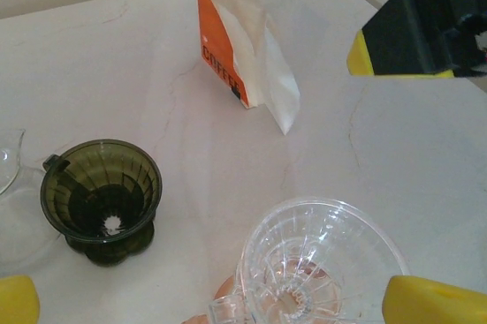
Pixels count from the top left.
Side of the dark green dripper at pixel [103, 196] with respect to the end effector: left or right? I'm going with left.
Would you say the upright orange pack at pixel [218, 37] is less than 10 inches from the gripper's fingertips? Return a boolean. False
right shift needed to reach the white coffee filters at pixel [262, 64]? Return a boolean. True
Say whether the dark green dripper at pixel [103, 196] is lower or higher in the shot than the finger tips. In the shot, the dark green dripper at pixel [103, 196] appears higher than the finger tips.
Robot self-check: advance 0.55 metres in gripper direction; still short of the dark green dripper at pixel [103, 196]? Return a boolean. False
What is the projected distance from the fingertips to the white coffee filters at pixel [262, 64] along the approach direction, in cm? Roughly 37.2 centimetres ahead of the tips.
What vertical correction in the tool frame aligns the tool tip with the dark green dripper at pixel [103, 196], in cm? Go 11.9 centimetres down.
